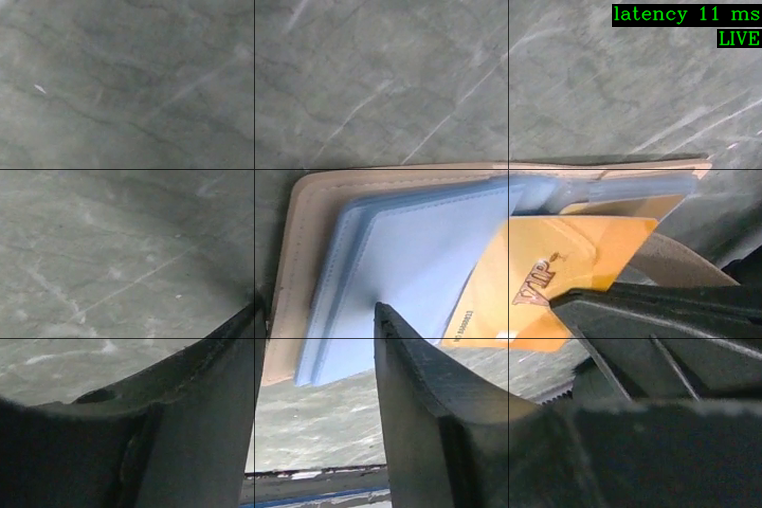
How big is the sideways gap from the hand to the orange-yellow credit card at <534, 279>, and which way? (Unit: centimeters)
Right 8.1 cm.
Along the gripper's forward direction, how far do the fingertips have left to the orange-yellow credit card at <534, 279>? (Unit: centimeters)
2.1 cm.
